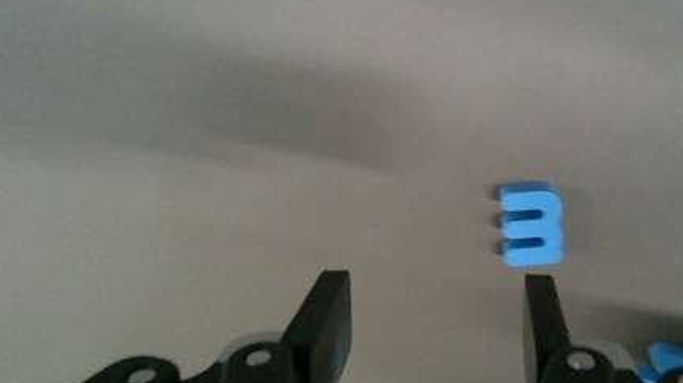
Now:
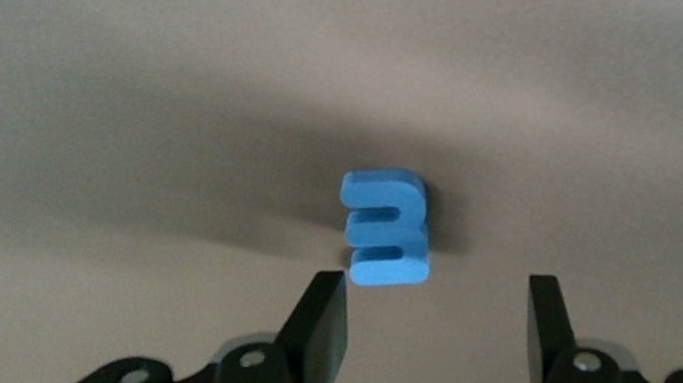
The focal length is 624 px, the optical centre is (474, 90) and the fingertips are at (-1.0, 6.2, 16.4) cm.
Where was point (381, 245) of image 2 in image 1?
[529, 237]
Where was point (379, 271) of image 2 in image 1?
[528, 256]
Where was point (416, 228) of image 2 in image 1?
[555, 224]
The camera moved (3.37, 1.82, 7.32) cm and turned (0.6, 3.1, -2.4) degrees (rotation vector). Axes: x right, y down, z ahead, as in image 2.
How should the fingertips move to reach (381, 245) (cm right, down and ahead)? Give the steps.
Match in image 1: (529, 237)
Lens distortion: small
With the camera's turn undone = (529, 237) rotated by (-0.6, -3.1, 2.4) degrees = (489, 245)
Parallax in x = 489 − 381 = 108 px
Pixels from centre = 489 − 474 = 15 px
Depth = (focal length × move right − pixels from centre × move ahead) / parallax = (624 × 3.37 − 15 × 7.32) / 108 = (2102.88 − 109.8) / 108 = 1993.08 / 108 = 18.5 cm
Right of the camera = (x − centre x) × depth / focal length = (381 − 474) × 18.5 / 624 = -2.8 cm
Down from the camera = (y − centre y) × depth / focal length = (245 − 90) × 18.5 / 624 = 4.6 cm
From the fingertips = (right, down, depth) − fingertips = (-2.8, 4.6, 18.5) − (-1.0, 6.2, 16.4) = (-1.8, -1.6, 2.1) cm
Would closing now pinch that exact spot? no
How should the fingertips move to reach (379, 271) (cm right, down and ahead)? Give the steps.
Match in image 1: (528, 256)
Lens distortion: small
With the camera's turn undone = (528, 256) rotated by (-0.6, -3.1, 2.4) degrees = (487, 264)
Parallax in x = 487 − 379 = 108 px
Pixels from centre = 487 − 474 = 13 px
Depth = (focal length × move right − pixels from centre × move ahead) / parallax = (624 × 3.37 − 13 × 7.32) / 108 = (2102.88 − 95.16) / 108 = 2007.72 / 108 = 18.6 cm
Right of the camera = (x − centre x) × depth / focal length = (379 − 474) × 18.6 / 624 = -2.8 cm
Down from the camera = (y − centre y) × depth / focal length = (271 − 90) × 18.6 / 624 = 5.4 cm
From the fingertips = (right, down, depth) − fingertips = (-2.8, 5.4, 18.6) − (-1.0, 6.2, 16.4) = (-1.8, -0.8, 2.2) cm
Would closing now pinch that exact spot? no
